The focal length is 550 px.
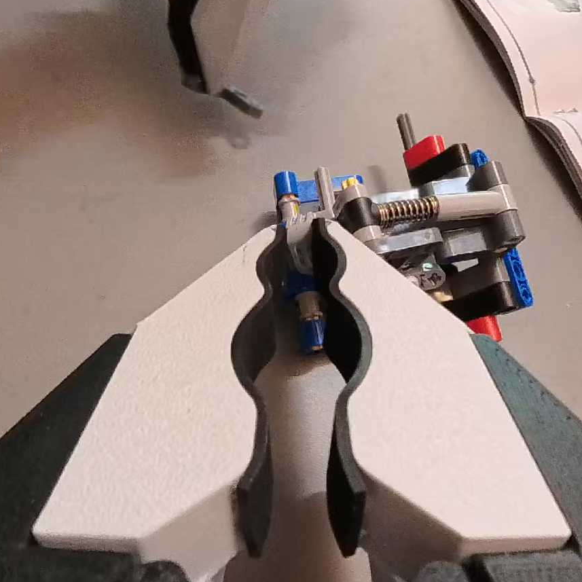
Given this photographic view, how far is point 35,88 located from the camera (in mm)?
202

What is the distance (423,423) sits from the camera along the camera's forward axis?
0.078m

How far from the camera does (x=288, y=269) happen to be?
0.543 feet

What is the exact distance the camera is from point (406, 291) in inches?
4.16

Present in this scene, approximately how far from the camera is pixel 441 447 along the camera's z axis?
0.074 m

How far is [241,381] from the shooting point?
0.086 metres

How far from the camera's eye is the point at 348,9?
0.834 feet

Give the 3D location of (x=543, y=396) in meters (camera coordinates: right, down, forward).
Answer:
(0.038, 0.016, 0.083)

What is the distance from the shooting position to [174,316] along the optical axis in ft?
0.324

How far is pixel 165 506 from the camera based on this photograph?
0.222ft
